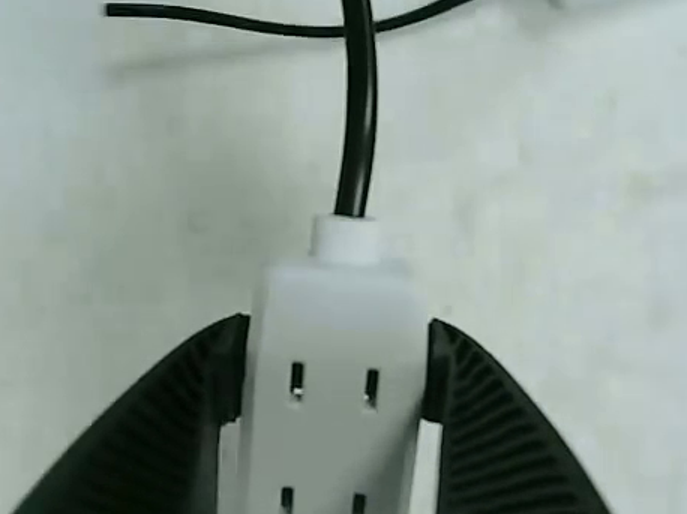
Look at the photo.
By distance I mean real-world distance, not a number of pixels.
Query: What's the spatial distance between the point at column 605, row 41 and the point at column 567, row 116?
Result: 2.4 cm
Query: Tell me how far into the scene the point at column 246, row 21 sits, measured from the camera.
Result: 23.3 cm
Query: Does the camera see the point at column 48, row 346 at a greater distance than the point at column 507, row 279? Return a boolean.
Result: true
